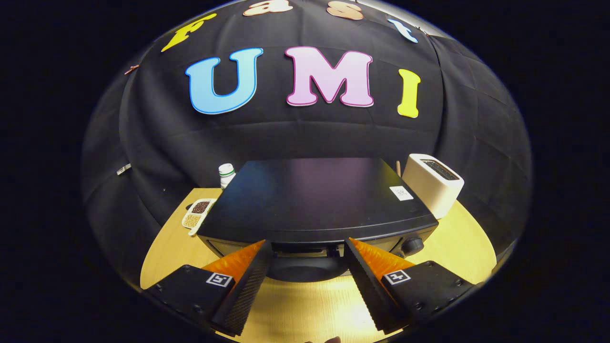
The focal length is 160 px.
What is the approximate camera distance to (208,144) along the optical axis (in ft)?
1.743

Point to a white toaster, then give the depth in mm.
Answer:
(431, 183), 344 mm

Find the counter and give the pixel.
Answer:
(305, 305)

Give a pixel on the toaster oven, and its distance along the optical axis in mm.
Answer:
[317, 200], 200 mm

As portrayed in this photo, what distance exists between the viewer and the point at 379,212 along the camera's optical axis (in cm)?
17.5

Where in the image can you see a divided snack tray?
(196, 213)

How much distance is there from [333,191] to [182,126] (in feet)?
2.158

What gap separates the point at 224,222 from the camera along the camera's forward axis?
16.2 centimetres

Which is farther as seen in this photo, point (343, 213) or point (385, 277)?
point (343, 213)

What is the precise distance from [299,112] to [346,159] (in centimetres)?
34.6

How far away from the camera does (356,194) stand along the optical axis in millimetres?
208

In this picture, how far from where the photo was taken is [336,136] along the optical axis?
61.2cm

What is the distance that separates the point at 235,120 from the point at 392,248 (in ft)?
2.074

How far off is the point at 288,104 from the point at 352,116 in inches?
10.26

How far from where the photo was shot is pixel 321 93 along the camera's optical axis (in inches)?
19.86

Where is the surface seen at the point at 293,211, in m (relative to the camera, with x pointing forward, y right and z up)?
(0.183, -0.019, -0.046)

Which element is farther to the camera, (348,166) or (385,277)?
(348,166)

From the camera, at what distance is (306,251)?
0.490ft

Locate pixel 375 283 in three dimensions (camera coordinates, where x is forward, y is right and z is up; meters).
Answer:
(0.064, 0.039, -0.070)

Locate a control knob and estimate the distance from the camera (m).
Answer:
[413,245], 0.151 m

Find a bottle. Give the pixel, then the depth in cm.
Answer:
(227,174), 29.4 cm

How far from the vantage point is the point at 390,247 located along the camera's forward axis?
164 mm

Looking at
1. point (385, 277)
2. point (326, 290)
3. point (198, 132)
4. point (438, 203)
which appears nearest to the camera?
point (385, 277)
